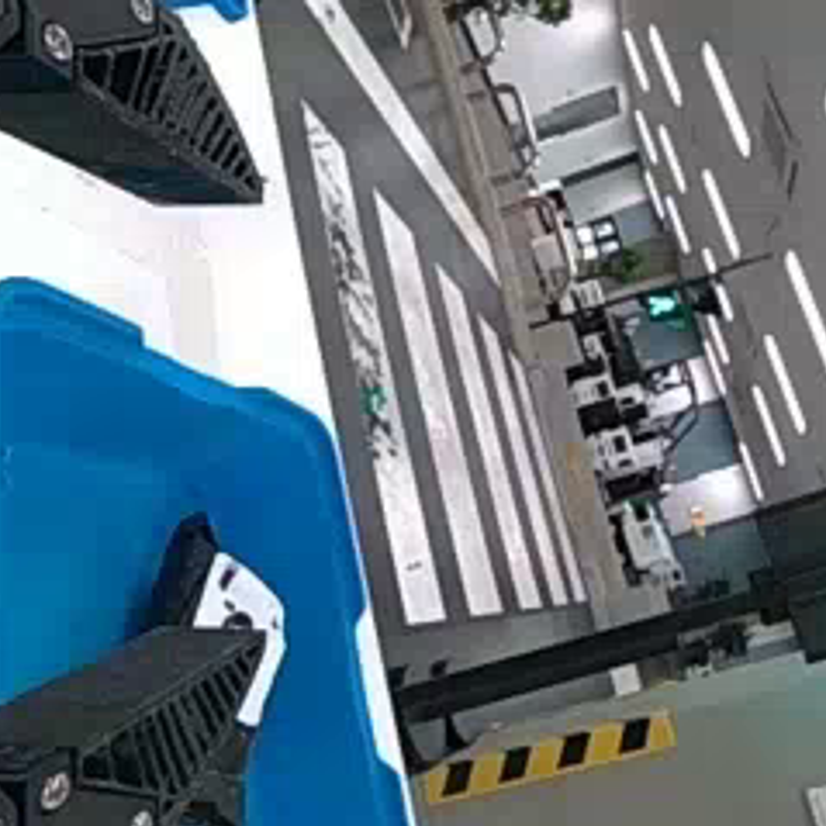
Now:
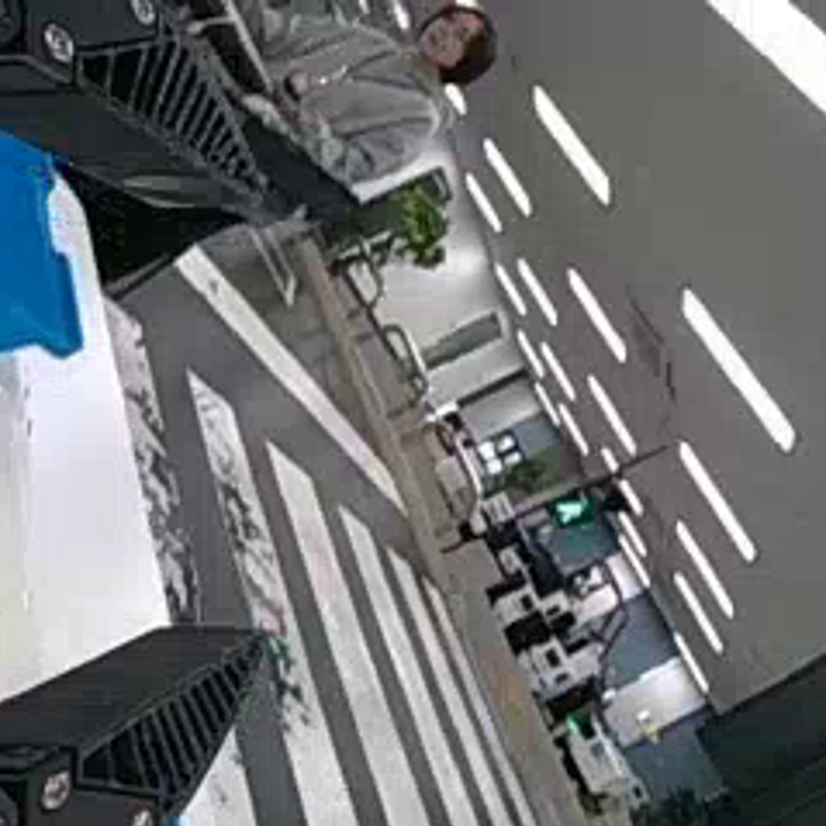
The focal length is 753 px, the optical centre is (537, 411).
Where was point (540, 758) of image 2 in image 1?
[594, 529]
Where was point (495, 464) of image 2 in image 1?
[591, 250]
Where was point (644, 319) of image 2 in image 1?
[779, 111]
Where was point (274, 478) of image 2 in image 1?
[380, 229]
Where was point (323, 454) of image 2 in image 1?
[426, 210]
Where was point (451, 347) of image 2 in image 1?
[564, 119]
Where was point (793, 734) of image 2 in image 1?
out of view
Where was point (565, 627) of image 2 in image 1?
[636, 418]
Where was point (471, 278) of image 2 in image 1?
[596, 41]
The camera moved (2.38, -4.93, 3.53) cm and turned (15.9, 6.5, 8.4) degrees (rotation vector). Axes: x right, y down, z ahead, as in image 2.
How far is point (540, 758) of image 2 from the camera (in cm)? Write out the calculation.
Match in image 1: (594, 529)
Lens distortion: small
Without the rotation = (594, 529) rotated by (-15.9, -6.5, -8.4) degrees = (544, 753)
Shift in y = 753 - 758 = -5 px, too small to triangulate
Estimated depth ≈ 701.3 cm
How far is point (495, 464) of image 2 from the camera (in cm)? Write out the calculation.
Match in image 1: (591, 250)
Lens distortion: small
Without the rotation = (591, 250) rotated by (-15.9, -6.5, -8.4) degrees = (497, 461)
Shift in y = 461 - 464 = -3 px, too small to triangulate
Estimated depth ≈ 871.3 cm
